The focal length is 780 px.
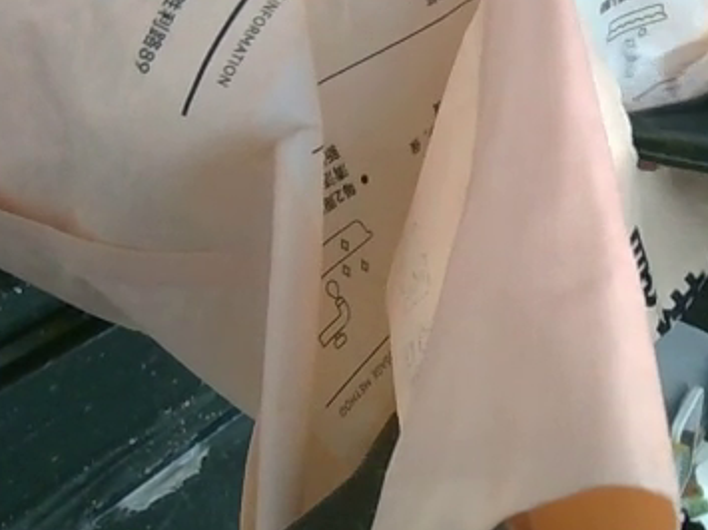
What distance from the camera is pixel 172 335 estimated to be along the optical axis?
153 millimetres

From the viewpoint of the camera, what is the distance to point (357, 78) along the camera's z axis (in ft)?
0.448

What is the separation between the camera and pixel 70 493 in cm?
25.7

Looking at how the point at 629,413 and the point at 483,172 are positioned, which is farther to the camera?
the point at 483,172

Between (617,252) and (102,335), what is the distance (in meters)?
0.198

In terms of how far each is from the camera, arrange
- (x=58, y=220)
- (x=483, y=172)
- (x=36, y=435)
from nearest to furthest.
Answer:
(x=483, y=172), (x=58, y=220), (x=36, y=435)

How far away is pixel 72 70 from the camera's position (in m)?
0.129

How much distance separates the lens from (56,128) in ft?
0.438

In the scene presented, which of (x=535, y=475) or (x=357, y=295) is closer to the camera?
(x=535, y=475)

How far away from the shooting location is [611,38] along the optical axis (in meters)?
0.193

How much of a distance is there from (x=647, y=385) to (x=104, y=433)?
0.216 metres

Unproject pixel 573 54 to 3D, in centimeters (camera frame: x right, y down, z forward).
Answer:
(3.0, -2.9, 10.5)

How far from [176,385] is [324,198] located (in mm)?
168

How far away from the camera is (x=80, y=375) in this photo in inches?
9.87

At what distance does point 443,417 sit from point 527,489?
0.013m

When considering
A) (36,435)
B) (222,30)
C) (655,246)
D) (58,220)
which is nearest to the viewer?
(222,30)

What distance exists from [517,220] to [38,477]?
20.5 centimetres

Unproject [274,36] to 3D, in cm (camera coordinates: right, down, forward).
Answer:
(-1.2, -3.4, 12.3)

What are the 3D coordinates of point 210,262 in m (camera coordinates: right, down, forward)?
(-0.024, 0.000, 0.138)

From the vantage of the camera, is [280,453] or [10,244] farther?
[10,244]

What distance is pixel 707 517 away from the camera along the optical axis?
2.204 meters

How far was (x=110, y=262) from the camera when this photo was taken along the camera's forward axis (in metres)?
0.146
